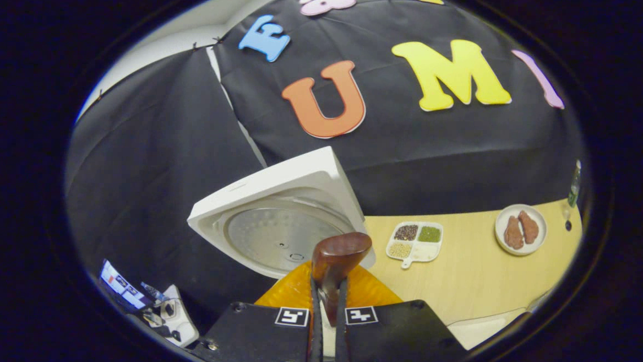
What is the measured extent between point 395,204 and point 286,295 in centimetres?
64.1

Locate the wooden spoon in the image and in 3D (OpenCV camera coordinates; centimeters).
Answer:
(337, 256), at (0.8, 4.4, 8.3)

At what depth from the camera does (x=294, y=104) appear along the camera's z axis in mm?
629

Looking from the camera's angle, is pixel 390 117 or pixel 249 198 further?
pixel 390 117

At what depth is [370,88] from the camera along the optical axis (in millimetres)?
499

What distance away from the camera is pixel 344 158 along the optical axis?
0.66 meters

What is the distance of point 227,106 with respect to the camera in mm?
614

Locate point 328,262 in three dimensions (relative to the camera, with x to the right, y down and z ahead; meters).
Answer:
(0.004, 0.050, 0.086)

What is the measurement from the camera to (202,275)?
75.2 cm

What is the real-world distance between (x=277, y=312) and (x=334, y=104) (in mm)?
649

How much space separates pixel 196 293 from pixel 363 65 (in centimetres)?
151.9

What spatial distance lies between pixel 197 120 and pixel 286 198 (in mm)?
802

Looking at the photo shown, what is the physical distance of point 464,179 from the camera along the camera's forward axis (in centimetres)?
46.0

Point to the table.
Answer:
(467, 275)

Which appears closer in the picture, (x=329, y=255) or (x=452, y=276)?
(x=329, y=255)

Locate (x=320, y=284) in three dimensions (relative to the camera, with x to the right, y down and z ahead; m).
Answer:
(-0.001, 0.077, 0.099)

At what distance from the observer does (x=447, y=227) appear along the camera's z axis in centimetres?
42.7

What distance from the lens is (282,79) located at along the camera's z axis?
22.75 inches

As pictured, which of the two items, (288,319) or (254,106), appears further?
(254,106)
